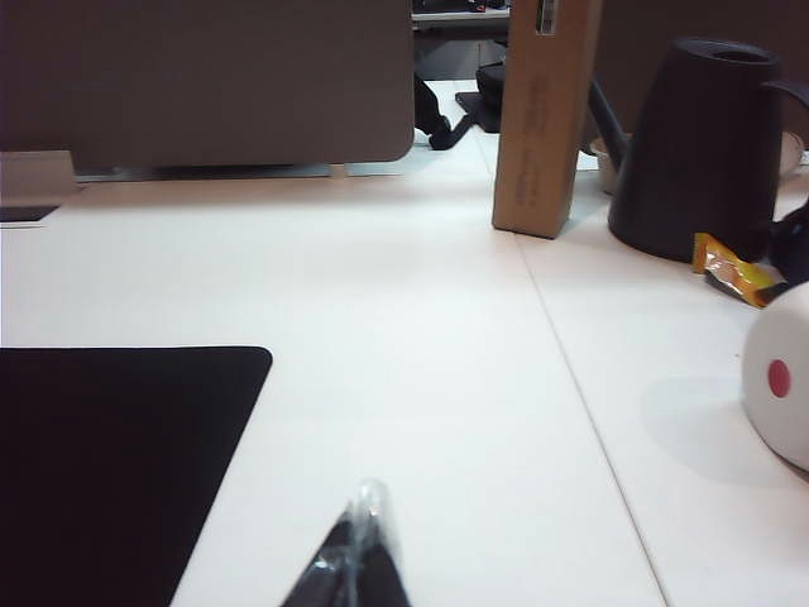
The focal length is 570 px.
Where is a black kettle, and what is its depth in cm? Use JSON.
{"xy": [694, 144], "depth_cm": 48.2}
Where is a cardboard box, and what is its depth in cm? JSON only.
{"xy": [542, 114], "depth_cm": 51.8}
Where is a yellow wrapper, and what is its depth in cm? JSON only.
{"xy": [733, 271], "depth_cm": 46.5}
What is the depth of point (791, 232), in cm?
47.3
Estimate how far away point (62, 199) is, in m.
0.694
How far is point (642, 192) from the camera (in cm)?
52.5
